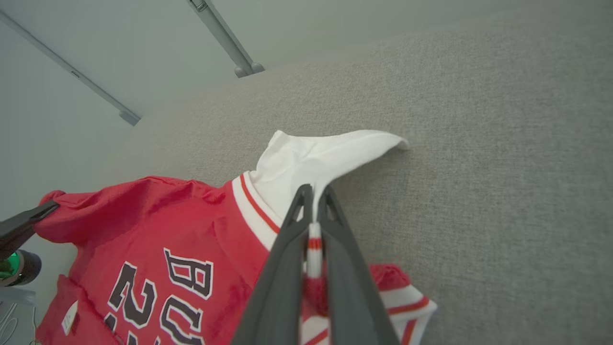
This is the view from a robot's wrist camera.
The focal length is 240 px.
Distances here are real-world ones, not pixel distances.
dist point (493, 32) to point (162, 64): 100.3 cm
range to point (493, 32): 18.3 cm
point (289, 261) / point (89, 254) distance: 34.8 cm
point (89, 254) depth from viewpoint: 28.2 cm
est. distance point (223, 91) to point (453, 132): 32.7 cm
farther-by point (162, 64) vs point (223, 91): 49.3 cm
